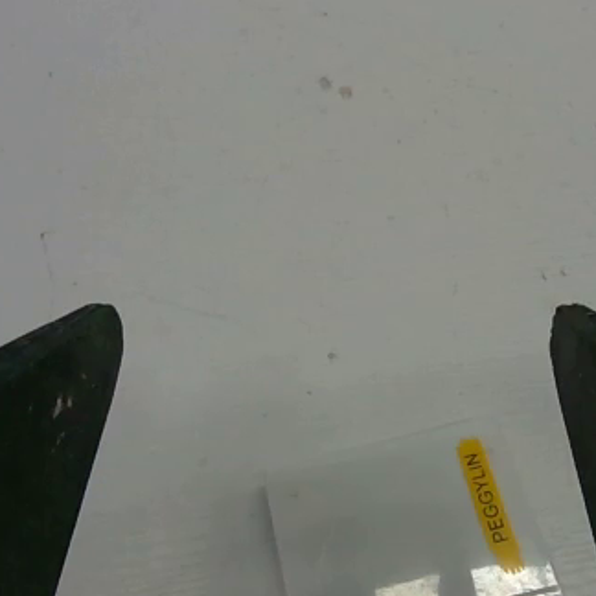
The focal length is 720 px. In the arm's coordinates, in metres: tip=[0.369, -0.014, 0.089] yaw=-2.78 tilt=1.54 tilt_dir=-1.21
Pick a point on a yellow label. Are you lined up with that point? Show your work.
Yellow label: at (490, 503)
Spot straight below the gripper: (337, 470)
Gap right in the picture ~ 0.046 m
Gap up in the picture ~ -0.010 m
Picture right, in the arm's axes = (cos(yaw), sin(yaw)) = (cos(-2.78), sin(-2.78)) = (-0.935, -0.354)
Picture up, in the arm's axes = (-sin(yaw), cos(yaw)) = (0.354, -0.935)
Move = gap right * picture right + gap up * picture up = 0.046 * (-0.935, -0.354) + (-0.010) * (0.354, -0.935) = (-0.047, -0.007) m
Target = tip + move = (0.369, -0.014) + (-0.047, -0.007) = (0.322, -0.021) m
Length of the move = sqrt((-0.047)**2 + (-0.007)**2) = 0.048 m
Lined up (within 0.02 m)? 0.048 >= 0.02, so no
